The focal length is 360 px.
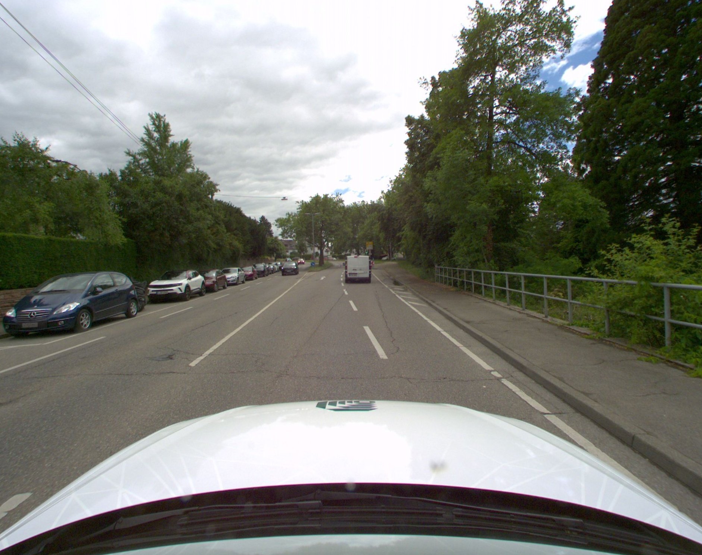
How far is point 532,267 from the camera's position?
14575 millimetres

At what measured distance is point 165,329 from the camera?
894 cm

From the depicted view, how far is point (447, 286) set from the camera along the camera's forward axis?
62.9ft

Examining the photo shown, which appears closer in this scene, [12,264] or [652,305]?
[652,305]

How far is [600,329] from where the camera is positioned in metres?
6.86

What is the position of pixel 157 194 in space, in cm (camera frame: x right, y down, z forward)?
(-1042, -444, 1898)

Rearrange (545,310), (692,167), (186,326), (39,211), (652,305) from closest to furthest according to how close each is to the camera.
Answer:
(652,305) < (186,326) < (545,310) < (39,211) < (692,167)

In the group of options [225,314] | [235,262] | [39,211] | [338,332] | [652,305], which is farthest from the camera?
[235,262]

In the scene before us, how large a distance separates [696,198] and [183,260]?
33759 mm

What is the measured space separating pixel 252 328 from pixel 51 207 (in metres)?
12.8

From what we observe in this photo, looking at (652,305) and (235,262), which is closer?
(652,305)

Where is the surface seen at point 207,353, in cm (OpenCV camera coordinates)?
(-253, 130, 632)

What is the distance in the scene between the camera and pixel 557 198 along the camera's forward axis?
14.5m

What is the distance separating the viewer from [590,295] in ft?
21.8

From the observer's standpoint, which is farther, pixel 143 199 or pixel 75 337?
pixel 143 199

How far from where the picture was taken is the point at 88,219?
1595cm

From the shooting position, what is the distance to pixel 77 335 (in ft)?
28.8

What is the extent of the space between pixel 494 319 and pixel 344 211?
57166 millimetres

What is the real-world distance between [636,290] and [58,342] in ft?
36.7

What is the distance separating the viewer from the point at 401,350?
652cm

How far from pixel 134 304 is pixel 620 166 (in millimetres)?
28322

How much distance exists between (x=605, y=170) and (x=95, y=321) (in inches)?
1479

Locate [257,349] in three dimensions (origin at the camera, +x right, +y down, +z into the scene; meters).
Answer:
(-1.72, 1.28, 6.62)
